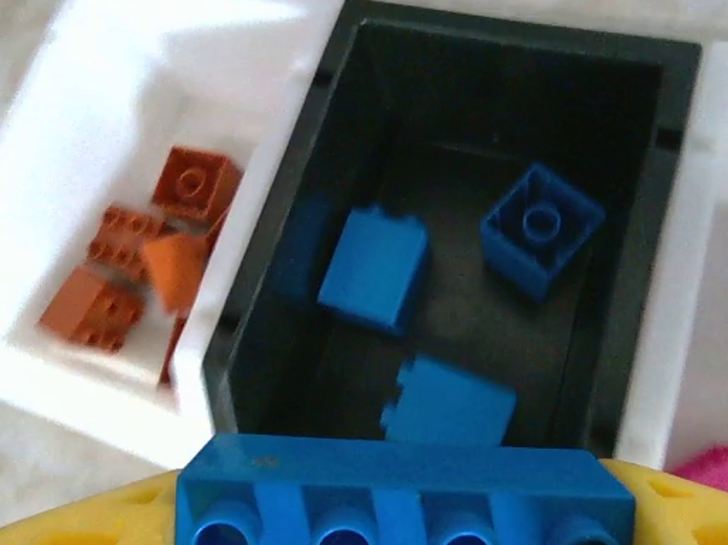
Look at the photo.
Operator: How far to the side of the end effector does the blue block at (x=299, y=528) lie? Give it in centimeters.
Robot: 1.1 cm to the left or so.
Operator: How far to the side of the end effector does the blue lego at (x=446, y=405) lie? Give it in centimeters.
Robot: 2.3 cm to the right or so.
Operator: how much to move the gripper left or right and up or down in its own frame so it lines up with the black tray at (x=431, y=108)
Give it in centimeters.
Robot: You'd move 2.1 cm to the right and 3.9 cm up.
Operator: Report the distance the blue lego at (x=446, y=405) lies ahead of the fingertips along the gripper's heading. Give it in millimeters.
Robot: 91 mm in the pointing direction.
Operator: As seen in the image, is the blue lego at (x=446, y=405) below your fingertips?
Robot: No.
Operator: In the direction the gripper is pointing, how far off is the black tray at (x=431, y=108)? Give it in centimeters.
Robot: 16.9 cm along the approach axis.
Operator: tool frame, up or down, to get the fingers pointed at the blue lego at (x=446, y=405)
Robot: In gripper coordinates, the vertical direction toward the blue lego at (x=446, y=405) is down.
